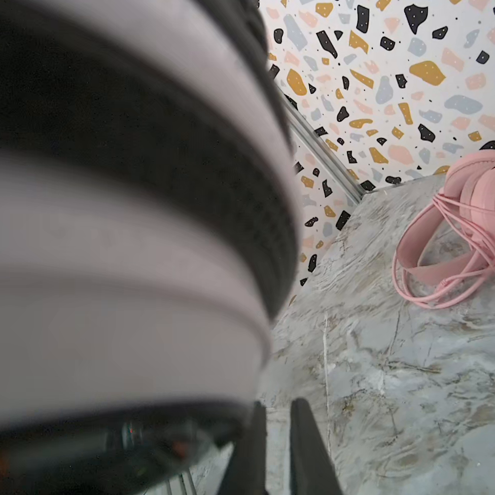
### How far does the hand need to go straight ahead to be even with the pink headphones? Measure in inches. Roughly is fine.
approximately 12 inches

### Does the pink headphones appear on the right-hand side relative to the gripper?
yes

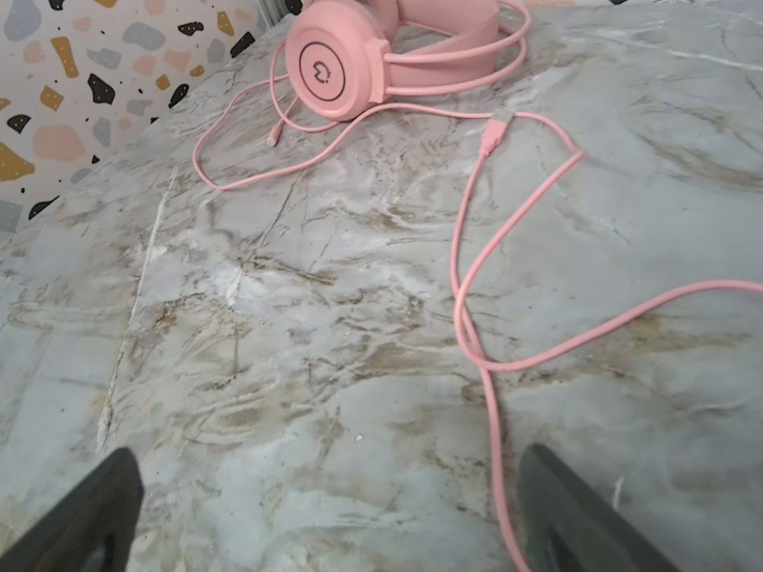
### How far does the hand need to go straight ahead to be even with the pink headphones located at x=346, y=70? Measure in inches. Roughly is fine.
approximately 13 inches

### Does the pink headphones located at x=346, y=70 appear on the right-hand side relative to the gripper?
yes

